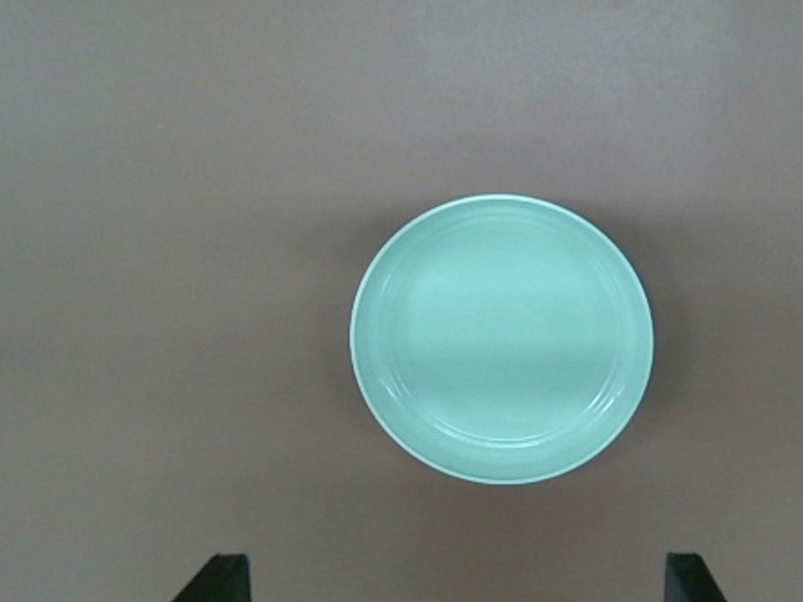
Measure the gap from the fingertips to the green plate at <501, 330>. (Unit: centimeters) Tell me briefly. Straight-line range from the fingertips to the green plate at <501, 330>: 31.5 cm.
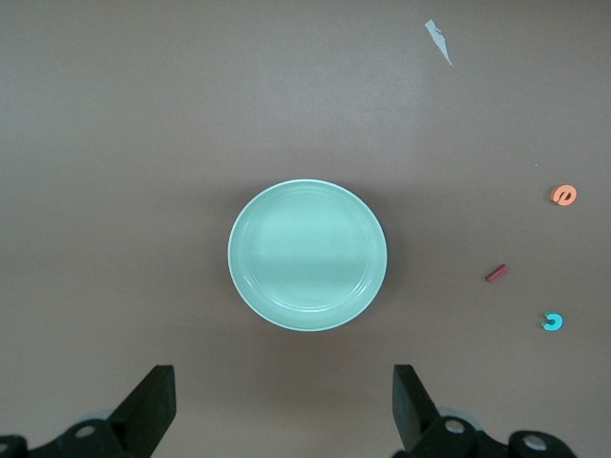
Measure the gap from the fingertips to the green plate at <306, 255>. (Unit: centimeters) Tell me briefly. Straight-line range from the fingertips to the green plate at <306, 255>: 31.6 cm.
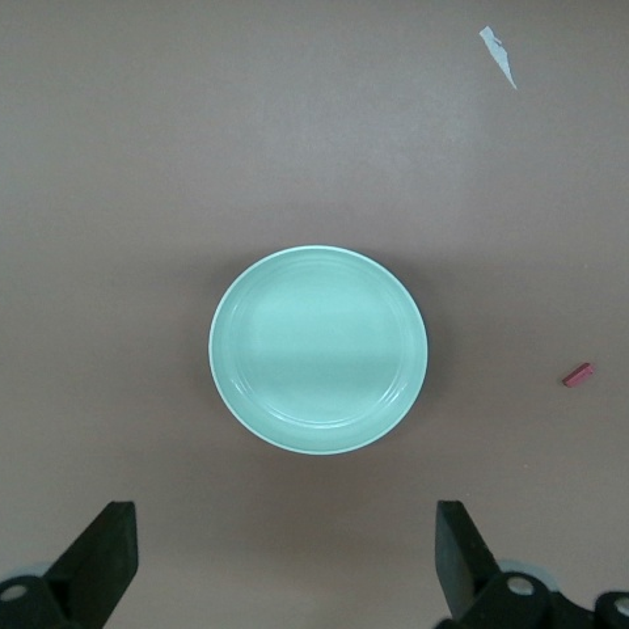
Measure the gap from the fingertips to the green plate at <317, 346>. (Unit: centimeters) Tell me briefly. Straight-line range from the fingertips to the green plate at <317, 346>: 31.6 cm.
